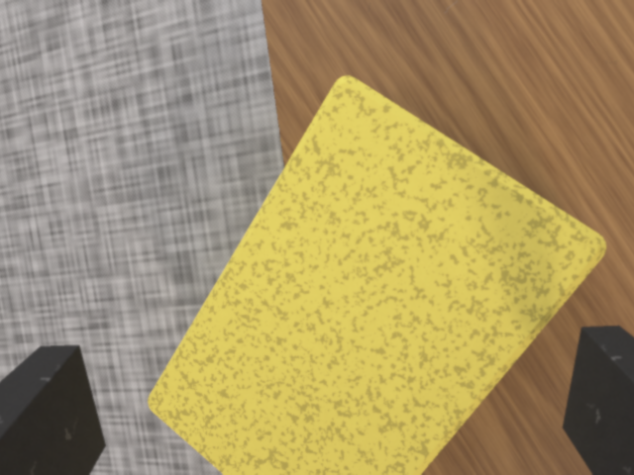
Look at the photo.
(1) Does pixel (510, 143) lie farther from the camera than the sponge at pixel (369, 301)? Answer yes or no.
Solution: yes
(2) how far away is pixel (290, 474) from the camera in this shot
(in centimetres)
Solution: approx. 12.2 centimetres
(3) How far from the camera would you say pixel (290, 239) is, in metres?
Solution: approx. 0.116 metres
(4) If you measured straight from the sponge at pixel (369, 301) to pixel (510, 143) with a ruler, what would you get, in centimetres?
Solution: approx. 6.3 centimetres
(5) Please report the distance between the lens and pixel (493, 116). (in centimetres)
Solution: approx. 13.2 centimetres
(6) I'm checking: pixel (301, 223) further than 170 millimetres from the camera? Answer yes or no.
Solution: no
